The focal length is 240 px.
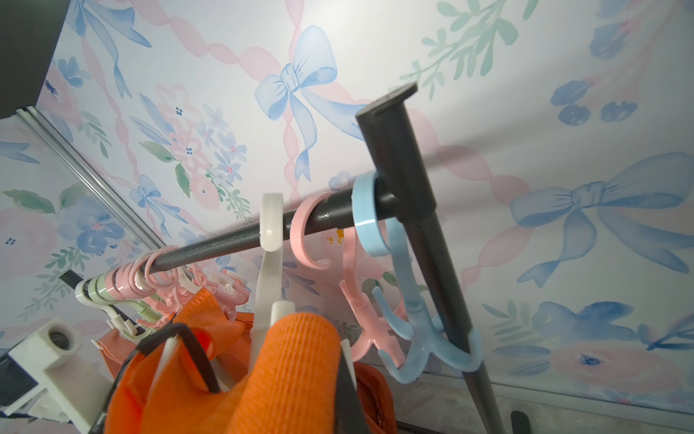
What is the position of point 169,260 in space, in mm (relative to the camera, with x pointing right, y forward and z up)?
(-159, 239, -40)

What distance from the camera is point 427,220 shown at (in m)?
0.114

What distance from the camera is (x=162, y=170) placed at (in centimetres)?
57.0

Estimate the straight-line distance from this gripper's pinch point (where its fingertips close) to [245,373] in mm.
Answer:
218

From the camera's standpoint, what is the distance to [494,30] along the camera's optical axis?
23.6cm

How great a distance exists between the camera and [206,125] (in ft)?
1.477

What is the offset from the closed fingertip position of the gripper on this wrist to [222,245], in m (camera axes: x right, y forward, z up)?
(-0.085, 0.094, 0.030)

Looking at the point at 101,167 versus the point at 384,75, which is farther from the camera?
the point at 101,167

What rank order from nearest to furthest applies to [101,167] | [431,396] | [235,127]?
[431,396]
[235,127]
[101,167]

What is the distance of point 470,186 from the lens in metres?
0.326

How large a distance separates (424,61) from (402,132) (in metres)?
0.225

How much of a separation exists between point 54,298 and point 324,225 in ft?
2.654

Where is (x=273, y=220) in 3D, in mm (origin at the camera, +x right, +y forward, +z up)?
(-35, 146, -2)

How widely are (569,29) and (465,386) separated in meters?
0.564

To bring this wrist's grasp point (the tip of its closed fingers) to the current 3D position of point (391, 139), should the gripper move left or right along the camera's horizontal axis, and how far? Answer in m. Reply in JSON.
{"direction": "right", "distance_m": 0.025}

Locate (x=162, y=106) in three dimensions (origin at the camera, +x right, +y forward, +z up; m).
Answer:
(-0.323, 0.464, 0.198)

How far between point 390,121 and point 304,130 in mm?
298

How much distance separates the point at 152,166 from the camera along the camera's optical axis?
0.573 meters

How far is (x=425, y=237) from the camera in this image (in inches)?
4.60

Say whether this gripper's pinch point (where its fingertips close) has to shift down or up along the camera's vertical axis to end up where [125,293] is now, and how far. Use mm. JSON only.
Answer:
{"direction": "down", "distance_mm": 38}

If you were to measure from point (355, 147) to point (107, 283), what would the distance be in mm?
382

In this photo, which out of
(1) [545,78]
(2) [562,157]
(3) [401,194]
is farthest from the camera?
(2) [562,157]

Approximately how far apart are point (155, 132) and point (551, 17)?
0.639 metres

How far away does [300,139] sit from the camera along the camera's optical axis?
1.279 ft

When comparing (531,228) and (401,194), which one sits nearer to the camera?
(401,194)

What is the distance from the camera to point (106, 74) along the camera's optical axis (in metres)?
0.471

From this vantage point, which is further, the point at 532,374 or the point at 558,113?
the point at 532,374
